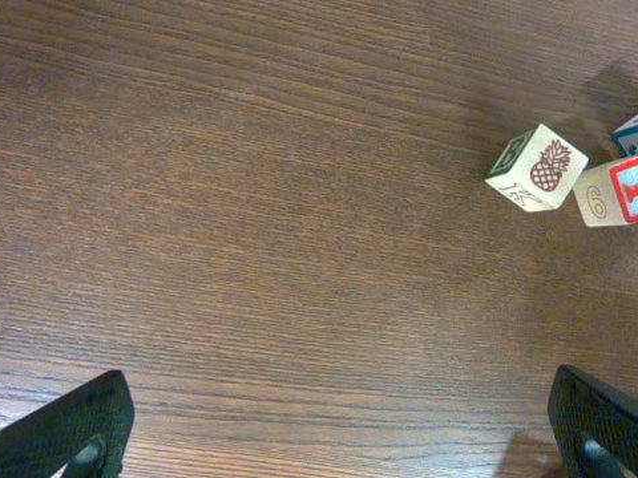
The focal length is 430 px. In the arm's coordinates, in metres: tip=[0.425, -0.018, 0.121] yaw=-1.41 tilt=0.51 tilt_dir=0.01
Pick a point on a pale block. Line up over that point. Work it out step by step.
Pale block: pixel (538, 166)
Going straight down, the gripper lands at: (319, 315)
Offset right in the image ≈ 0.103 m
Offset up in the image ≈ 0.075 m
Image right, in the arm's axes = (cos(yaw), sin(yaw)) = (cos(-1.41), sin(-1.41)) = (0.160, -0.987)
Image up, in the arm's axes = (-sin(yaw), cos(yaw)) = (0.987, 0.160)
Move = offset right * image right + offset up * image up = 0.103 * (0.160, -0.987) + 0.075 * (0.987, 0.160) = (0.091, -0.090) m
New position = tip + move = (0.425, -0.018) + (0.091, -0.090) = (0.516, -0.108) m
Length of the move = sqrt(0.091^2 + (-0.090)^2) = 0.128 m
Lined up to begin with (within 0.02 m)? 0.128 >= 0.02, so no
